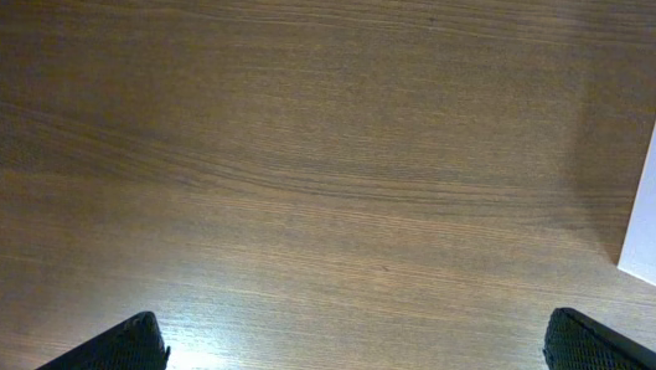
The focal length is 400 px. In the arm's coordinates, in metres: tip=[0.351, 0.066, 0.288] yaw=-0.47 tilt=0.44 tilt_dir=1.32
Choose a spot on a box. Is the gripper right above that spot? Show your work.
Box: pixel (651, 258)
Where the gripper would land: (390, 215)
Error right in the image ≈ 0.218 m
Error up in the image ≈ -0.027 m
Image right, in the arm's axes = (cos(yaw), sin(yaw)) = (cos(-0.47), sin(-0.47)) = (0.892, -0.453)
Image up, in the arm's axes = (-sin(yaw), cos(yaw)) = (0.453, 0.892)
Move = error right * image right + error up * image up = 0.218 * (0.892, -0.453) + (-0.027) * (0.453, 0.892) = (0.182, -0.123) m
Target = tip + move = (0.351, 0.066) + (0.182, -0.123) = (0.533, -0.057) m
Distance to move = sqrt(0.182^2 + (-0.123)^2) = 0.220 m
Lined up (within 0.02 m)? 0.220 >= 0.02, so no
